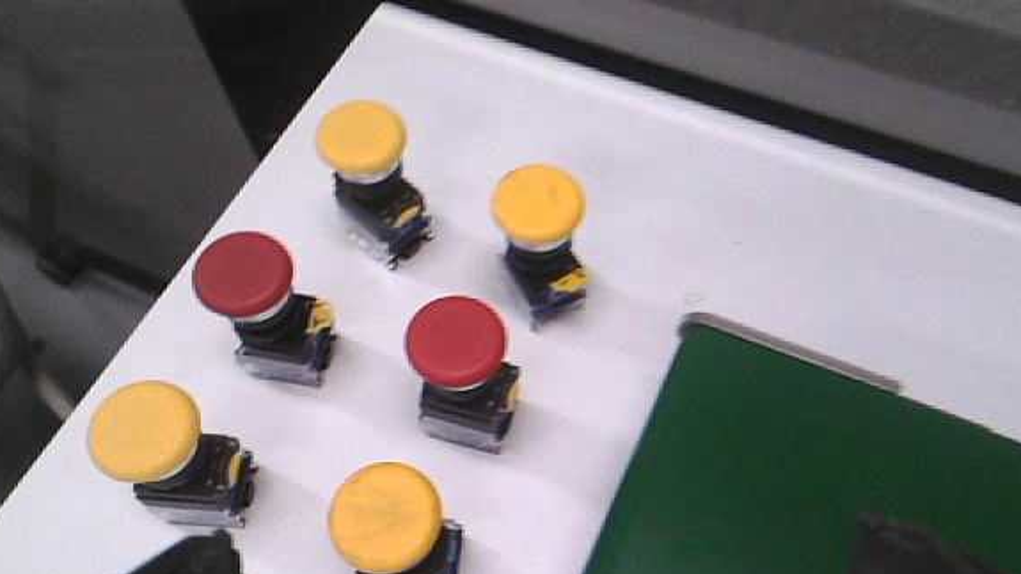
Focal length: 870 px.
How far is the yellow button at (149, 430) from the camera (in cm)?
29.3
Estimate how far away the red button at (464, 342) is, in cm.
31.3
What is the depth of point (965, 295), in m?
0.408
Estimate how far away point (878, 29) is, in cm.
38.2
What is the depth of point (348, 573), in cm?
35.6
